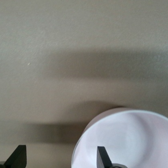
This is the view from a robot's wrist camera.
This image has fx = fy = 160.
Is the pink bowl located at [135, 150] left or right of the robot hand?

right

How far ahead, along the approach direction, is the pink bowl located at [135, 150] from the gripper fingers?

about 3.1 cm

